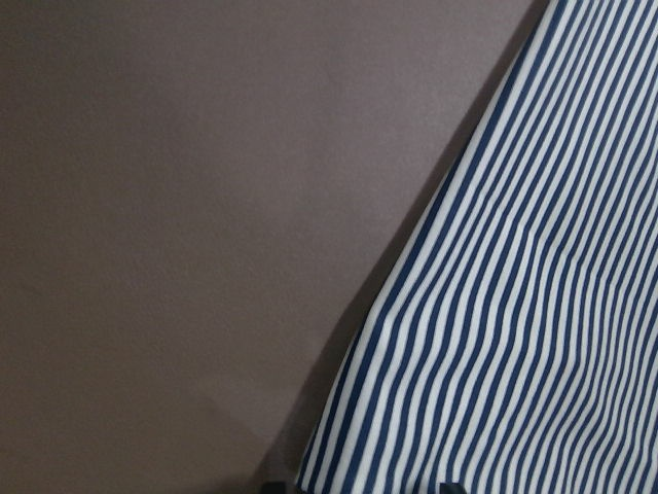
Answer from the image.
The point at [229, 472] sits 15.1 cm from the camera.
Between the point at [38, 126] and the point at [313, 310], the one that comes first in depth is the point at [38, 126].
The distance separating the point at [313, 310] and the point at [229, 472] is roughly 5.7 cm.
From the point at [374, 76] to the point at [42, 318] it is 12.4 cm.
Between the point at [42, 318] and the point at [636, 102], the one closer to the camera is the point at [42, 318].
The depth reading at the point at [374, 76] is 15.9 cm.
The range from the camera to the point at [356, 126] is 15.8 cm.
